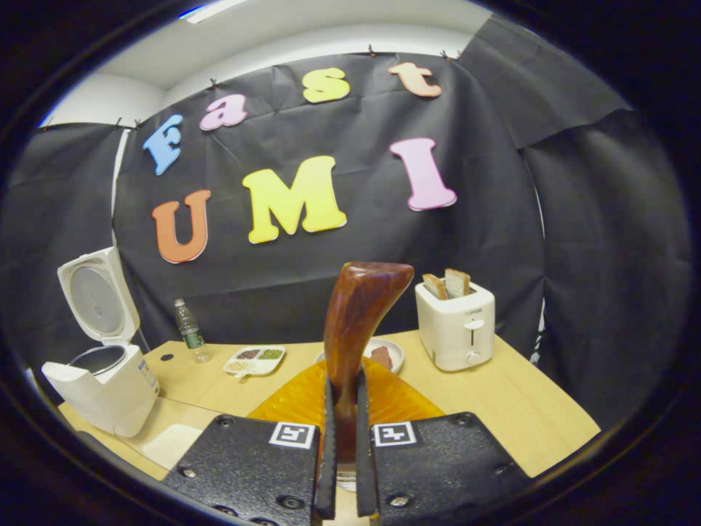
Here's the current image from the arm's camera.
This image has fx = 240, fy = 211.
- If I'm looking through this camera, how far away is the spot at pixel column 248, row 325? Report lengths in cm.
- 79.4 cm.
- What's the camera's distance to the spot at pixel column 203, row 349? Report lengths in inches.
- 22.1 in.
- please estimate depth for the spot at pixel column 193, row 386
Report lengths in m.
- 0.407 m.
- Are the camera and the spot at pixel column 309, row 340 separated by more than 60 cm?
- Yes.
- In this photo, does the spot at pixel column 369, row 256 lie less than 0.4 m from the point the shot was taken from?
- No.
